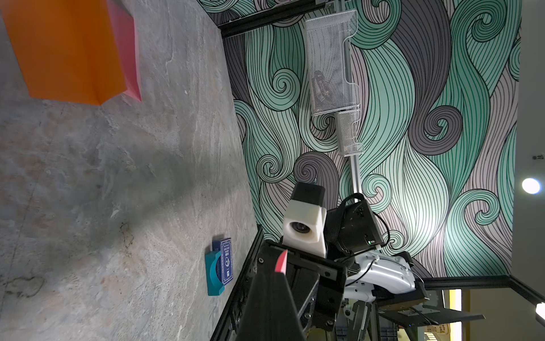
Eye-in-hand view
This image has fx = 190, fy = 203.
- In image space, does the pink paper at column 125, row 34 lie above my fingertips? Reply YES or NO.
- YES.
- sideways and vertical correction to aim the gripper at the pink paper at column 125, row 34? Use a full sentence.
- The gripper is lined up with the pink paper once it moves 204mm left and 131mm up.
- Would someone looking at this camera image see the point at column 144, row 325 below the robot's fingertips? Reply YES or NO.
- YES.
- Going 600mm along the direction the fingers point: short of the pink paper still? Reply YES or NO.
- NO
